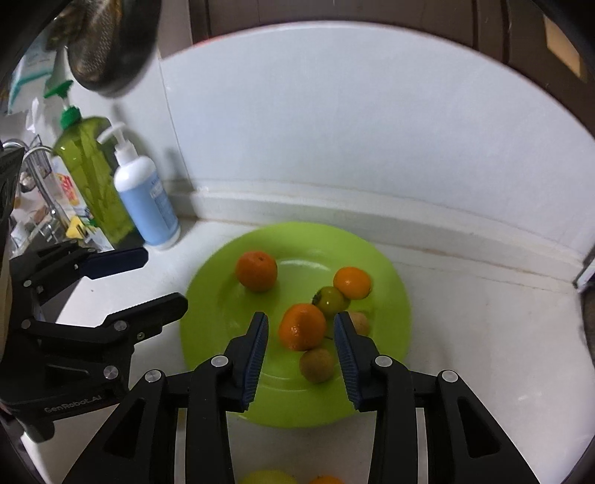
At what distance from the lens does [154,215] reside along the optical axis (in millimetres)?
245

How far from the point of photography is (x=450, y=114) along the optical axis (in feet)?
0.500

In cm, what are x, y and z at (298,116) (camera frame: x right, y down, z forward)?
(-0.2, -14.0, 20.2)

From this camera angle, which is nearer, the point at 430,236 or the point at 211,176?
the point at 430,236

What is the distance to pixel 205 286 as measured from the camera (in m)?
0.224

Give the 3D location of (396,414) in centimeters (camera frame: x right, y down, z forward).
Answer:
(2.7, 4.5, 4.9)

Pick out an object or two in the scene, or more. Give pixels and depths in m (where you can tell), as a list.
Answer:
- green tomato (330, 301): 0.191 m
- green soap bottle (93, 175)
- yellow fruit (268, 477)
- blue pump bottle (145, 197): 0.223 m
- orange fruit (327, 479)
- lime green plate (216, 298): 0.219 m

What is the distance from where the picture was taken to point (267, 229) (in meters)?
0.271

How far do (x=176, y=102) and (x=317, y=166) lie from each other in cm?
19.6

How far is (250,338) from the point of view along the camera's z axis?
0.091 meters

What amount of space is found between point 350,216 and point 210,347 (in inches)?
8.04

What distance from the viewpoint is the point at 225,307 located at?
0.717ft

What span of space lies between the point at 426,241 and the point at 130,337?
0.298 m

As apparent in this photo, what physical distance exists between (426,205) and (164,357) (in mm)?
331

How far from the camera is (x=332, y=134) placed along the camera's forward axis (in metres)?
0.208

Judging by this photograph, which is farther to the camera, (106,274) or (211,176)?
(211,176)

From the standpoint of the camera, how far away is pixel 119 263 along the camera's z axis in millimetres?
131

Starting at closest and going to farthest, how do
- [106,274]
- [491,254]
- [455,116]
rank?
[106,274] → [455,116] → [491,254]
